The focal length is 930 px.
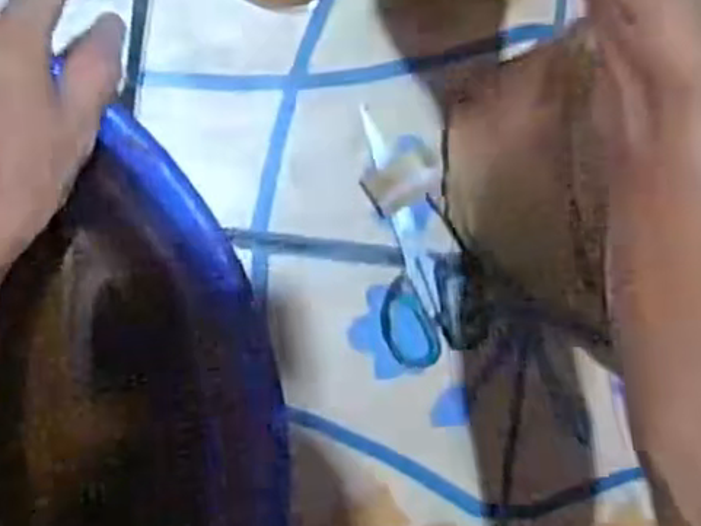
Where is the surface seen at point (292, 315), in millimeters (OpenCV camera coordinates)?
(-35, 31, 556)

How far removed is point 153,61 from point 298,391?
8.36 inches

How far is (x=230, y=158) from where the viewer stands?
541 millimetres

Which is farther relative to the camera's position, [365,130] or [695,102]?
[365,130]

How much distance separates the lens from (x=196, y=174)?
1.765 feet

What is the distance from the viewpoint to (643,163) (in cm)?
34.7

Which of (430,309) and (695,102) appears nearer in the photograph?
(695,102)

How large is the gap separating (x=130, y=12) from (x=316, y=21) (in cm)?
10.9

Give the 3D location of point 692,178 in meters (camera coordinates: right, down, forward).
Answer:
(0.119, -0.030, 0.339)

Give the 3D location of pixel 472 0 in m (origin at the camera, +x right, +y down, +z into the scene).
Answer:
(0.072, -0.157, 0.564)

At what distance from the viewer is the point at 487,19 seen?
565mm

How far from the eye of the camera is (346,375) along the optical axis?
22.28 inches

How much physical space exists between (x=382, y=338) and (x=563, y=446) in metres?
0.133

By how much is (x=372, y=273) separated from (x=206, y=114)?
0.136m

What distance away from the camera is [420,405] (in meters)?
0.573

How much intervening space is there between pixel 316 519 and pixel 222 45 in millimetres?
287

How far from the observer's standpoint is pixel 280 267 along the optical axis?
1.802ft

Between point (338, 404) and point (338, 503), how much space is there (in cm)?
5.9

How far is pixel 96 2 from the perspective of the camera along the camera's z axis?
20.51 inches

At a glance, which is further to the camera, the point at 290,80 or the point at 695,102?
the point at 290,80

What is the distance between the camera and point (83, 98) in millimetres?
359
